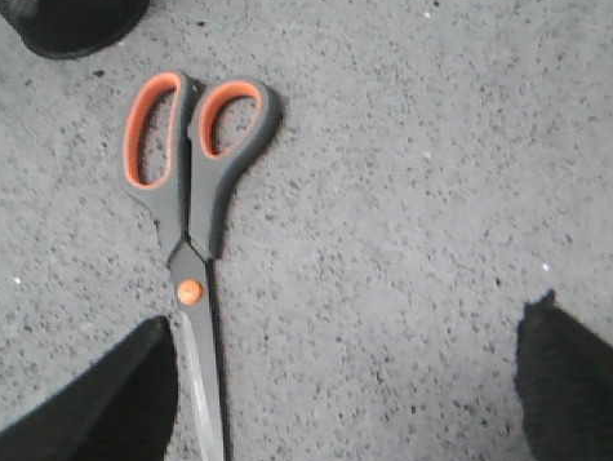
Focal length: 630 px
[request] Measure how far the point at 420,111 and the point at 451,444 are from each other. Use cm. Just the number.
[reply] 14.6
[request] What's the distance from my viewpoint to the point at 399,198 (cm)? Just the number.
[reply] 27.5
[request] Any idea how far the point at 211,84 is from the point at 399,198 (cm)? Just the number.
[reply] 12.4
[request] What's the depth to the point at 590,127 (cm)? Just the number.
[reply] 26.5
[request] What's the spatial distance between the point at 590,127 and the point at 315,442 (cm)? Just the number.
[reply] 17.3
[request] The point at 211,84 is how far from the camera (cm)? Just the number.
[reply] 33.1
